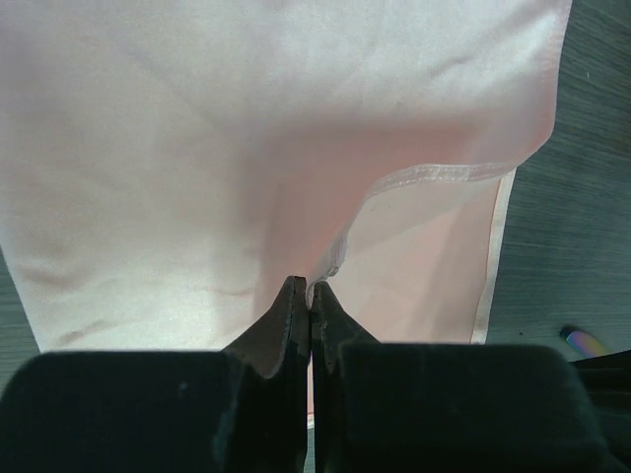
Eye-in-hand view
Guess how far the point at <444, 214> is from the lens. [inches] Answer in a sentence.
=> That's 8.4 inches.
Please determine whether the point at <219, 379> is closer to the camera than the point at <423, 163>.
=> yes
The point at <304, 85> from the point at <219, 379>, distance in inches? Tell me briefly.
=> Looks like 5.9 inches.
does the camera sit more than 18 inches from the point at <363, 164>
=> no
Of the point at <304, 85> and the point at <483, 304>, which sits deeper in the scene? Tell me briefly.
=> Farther: the point at <483, 304>
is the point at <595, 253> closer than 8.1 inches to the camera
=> no
